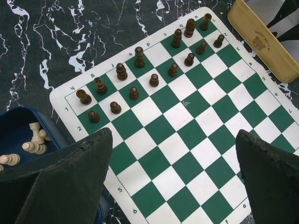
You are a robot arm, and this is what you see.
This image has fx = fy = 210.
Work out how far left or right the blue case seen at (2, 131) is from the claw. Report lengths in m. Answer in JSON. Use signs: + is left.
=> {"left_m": 0.238}
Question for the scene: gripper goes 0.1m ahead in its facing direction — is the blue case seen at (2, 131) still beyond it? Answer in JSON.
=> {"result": false}
